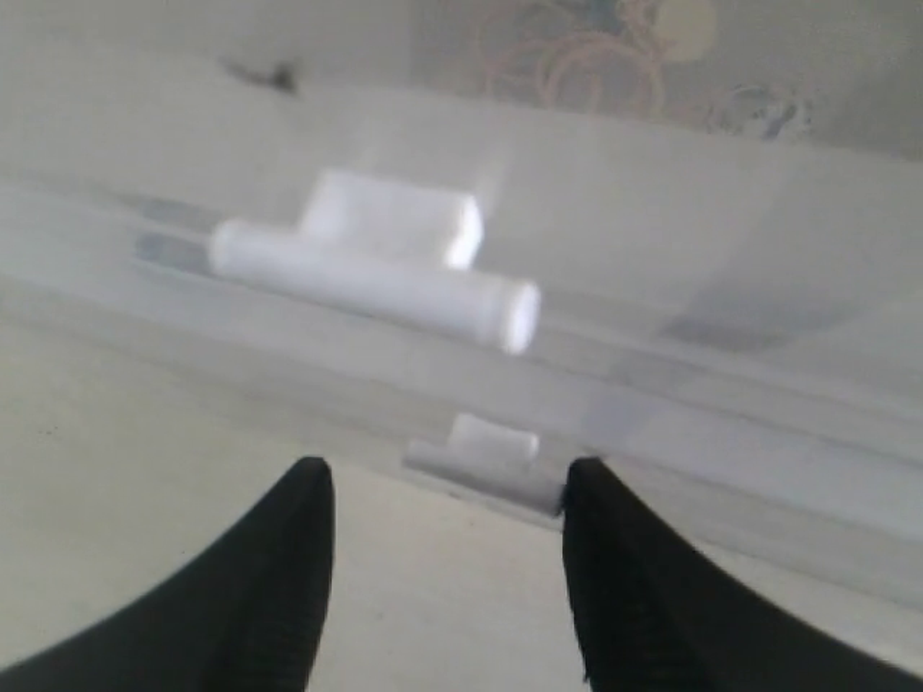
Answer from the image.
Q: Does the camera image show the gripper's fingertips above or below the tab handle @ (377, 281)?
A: Below.
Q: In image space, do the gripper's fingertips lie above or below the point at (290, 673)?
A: Above.
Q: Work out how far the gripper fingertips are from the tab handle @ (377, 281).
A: 0.070 metres.
